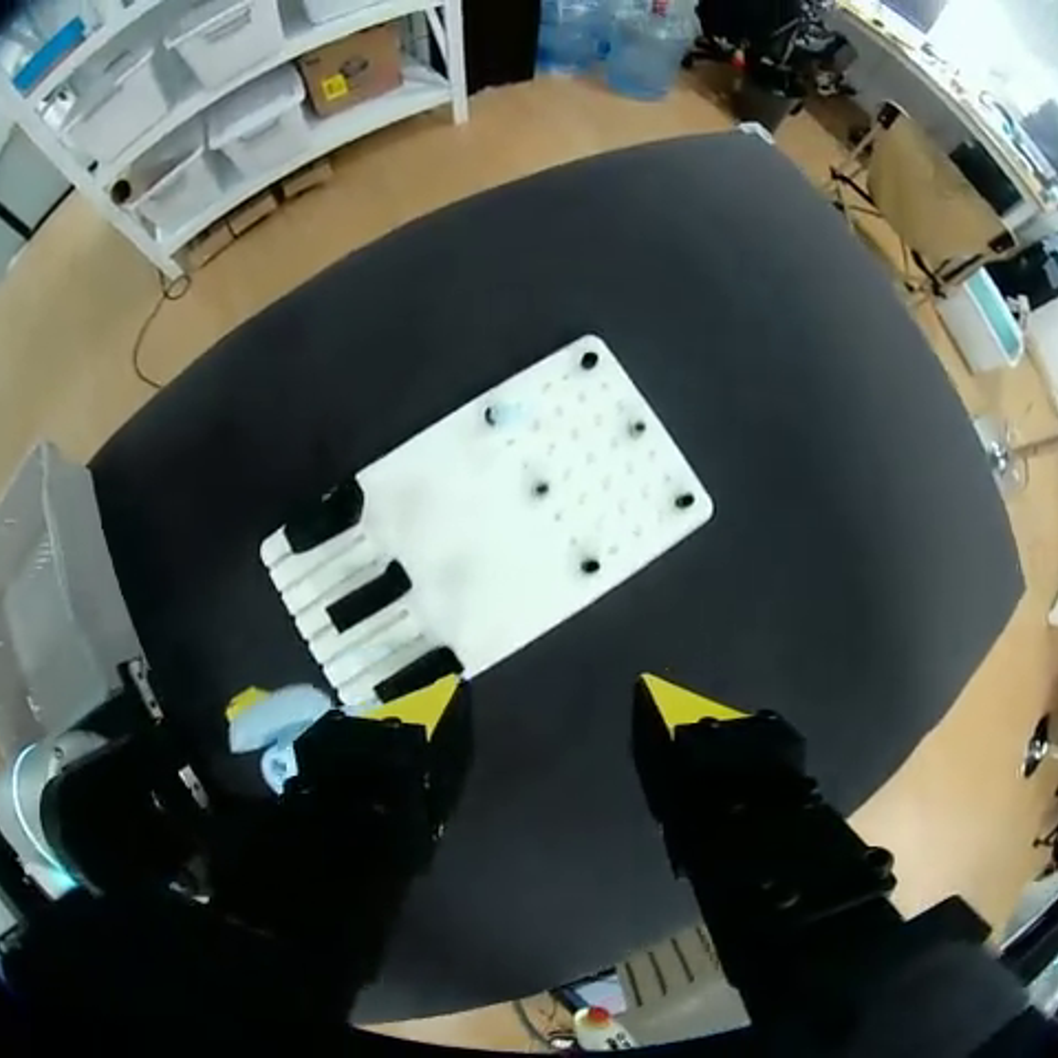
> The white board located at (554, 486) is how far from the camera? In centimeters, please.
31.6
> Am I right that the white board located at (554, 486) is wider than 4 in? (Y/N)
Y
